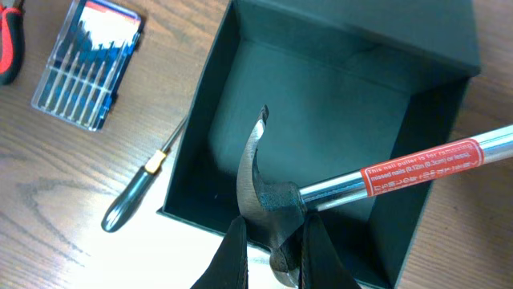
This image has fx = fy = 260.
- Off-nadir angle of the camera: 0 deg
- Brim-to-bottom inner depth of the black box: 7.6 cm
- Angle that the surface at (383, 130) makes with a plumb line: 90 deg
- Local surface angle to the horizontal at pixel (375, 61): 88 deg
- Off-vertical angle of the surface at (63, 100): 84 deg
